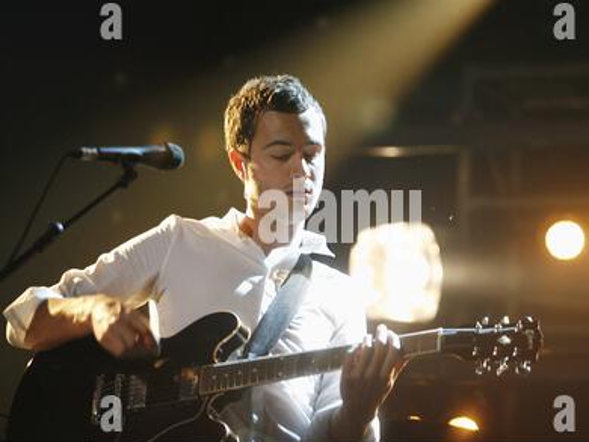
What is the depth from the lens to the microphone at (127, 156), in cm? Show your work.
Edges: (69, 156), (184, 156)
Real span across the view ≈ 34.5 cm
Span in pixels = 184 − 69 = 115 px
Focal length ≈ 1900 px
Distance = focal length × real span ÷ span in pixels = 1900 × 34.5 ÷ 115 = 570.0 cm
